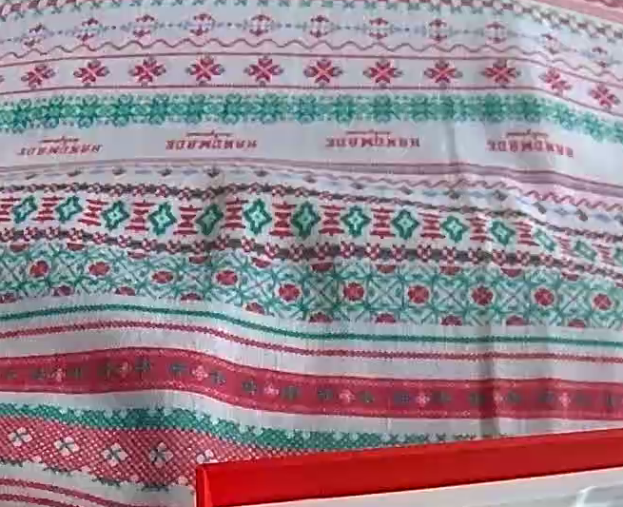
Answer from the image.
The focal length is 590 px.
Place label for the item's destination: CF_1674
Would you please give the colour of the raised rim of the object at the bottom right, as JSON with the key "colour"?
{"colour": "red"}
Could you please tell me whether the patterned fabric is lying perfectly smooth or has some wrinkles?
The patterned fabric has some gentle wrinkles in it.
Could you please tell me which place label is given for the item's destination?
The place label given for the item's destination is CF_1674.
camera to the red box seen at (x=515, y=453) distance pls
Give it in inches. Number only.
6
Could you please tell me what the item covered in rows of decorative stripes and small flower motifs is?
A patterned cloth
